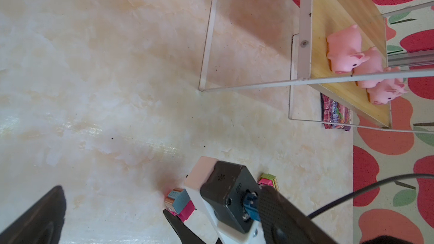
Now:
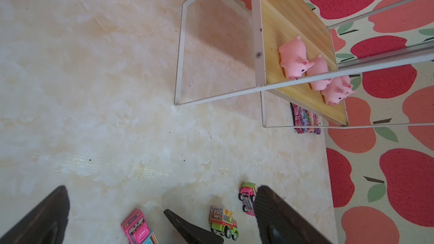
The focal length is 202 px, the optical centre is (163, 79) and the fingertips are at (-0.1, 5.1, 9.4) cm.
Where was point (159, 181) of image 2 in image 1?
[178, 165]
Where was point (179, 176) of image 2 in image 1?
[198, 161]
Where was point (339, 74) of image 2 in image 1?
[399, 75]
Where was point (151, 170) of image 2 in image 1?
[171, 153]
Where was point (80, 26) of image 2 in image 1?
[107, 0]
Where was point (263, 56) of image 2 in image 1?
[310, 45]
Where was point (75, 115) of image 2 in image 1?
[99, 92]
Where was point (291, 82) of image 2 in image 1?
[342, 78]
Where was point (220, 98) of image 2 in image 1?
[250, 87]
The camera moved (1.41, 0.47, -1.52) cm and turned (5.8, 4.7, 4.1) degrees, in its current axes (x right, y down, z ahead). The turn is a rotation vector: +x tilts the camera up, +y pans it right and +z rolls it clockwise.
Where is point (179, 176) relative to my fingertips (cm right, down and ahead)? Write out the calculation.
Same point in image 1: (198, 161)
Lens distortion: small
With the camera's turn undone = (198, 161) rotated by (-5.8, -4.7, -4.1) degrees = (189, 182)
Parallax in x = 189 − 179 = 10 px
Pixels from centre = 189 − 163 = 26 px
Depth = (focal length × move right − pixels from centre × move ahead) / parallax = (202 × 1.41 − 26 × (-1.52)) / 10 = (284.82 − (-39.52)) / 10 = 324.34 / 10 = 32.4 cm
Right of the camera ≈ 2.6 cm
Down from the camera ≈ 14.6 cm
Offset = (right, down, depth) − fingertips = (2.6, 14.6, 32.4) − (-0.1, 5.1, 9.4) = (2.7, 9.5, 23.0) cm
Between the fingers? no
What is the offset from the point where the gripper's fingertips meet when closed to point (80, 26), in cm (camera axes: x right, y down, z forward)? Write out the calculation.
Same point in image 1: (107, 0)
Lens distortion: small
With the camera's turn undone = (107, 0) rotated by (-5.8, -4.7, -4.1) degrees = (86, 26)
Parallax in x = 86 − 80 = 6 px, too small to triangulate
Estimated depth ≈ 28.5 cm
Right of the camera ≈ -11.7 cm
Down from the camera ≈ -7.0 cm
Offset = (right, down, depth) − fingertips = (-11.7, -7.0, 28.5) − (-0.1, 5.1, 9.4) = (-11.6, -12.1, 19.1) cm
Between the fingers? no
